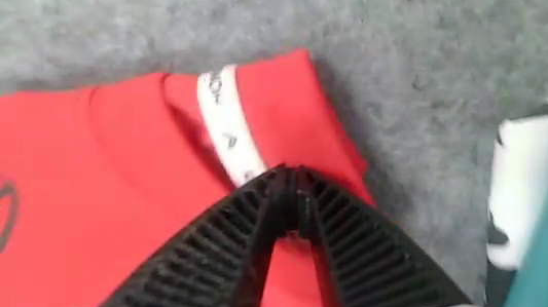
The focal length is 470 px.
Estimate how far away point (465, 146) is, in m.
0.140
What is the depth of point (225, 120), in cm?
12.9
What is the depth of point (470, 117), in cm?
13.7
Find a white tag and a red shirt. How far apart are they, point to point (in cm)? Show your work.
White tag: at (227, 126), depth ≈ 13.0 cm
Red shirt: at (110, 167), depth ≈ 14.0 cm
Offset across the image ≈ 3.9 cm
Depth offset = 14.0 − 13.0 = 1.0 cm
Total distance = √(offset across the image² + depth offset²) = √(3.9² + 1.0²) = 4.0 cm
